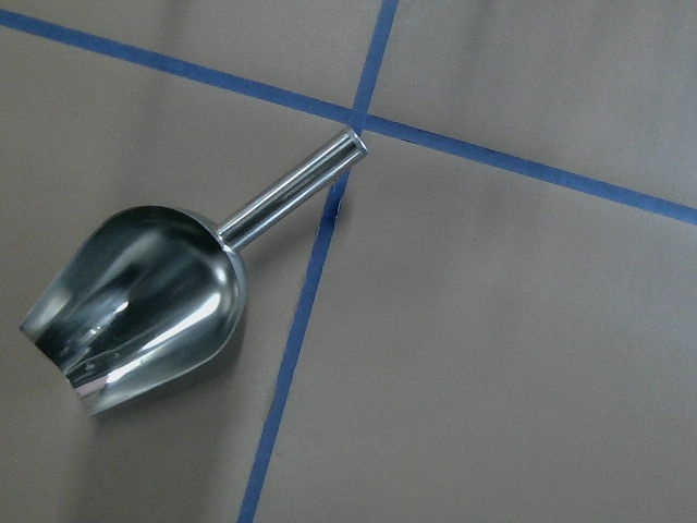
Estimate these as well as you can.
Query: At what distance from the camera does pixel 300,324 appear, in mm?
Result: It's about 327 mm away.
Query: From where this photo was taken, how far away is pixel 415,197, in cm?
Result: I'd say 33 cm.
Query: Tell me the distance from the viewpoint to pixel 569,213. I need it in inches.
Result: Pixel 569,213 sits about 13 in away.
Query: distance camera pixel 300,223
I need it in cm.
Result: The depth is 32 cm.
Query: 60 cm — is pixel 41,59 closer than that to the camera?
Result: Yep
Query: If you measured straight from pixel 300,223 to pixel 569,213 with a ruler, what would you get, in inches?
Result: Roughly 7 in in a straight line.
